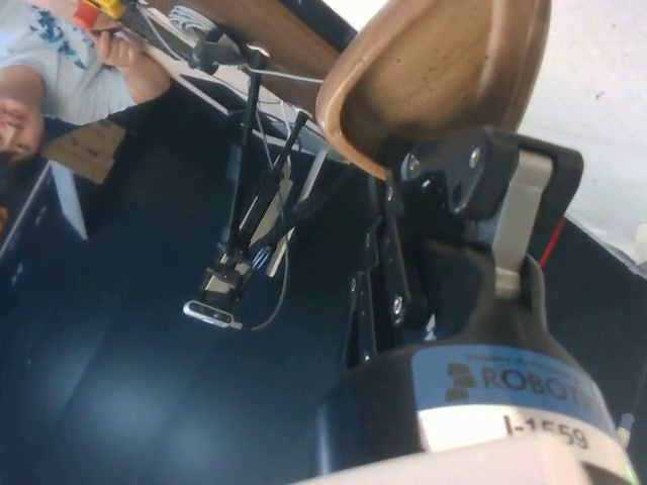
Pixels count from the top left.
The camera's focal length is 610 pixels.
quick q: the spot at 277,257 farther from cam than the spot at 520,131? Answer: Yes
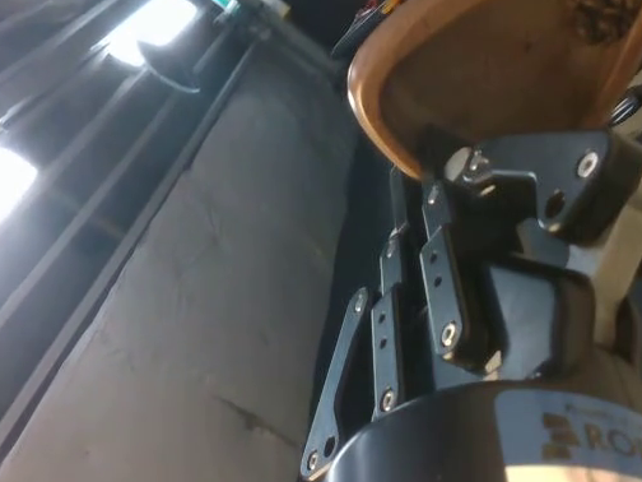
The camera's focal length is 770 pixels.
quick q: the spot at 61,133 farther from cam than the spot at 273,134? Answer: No
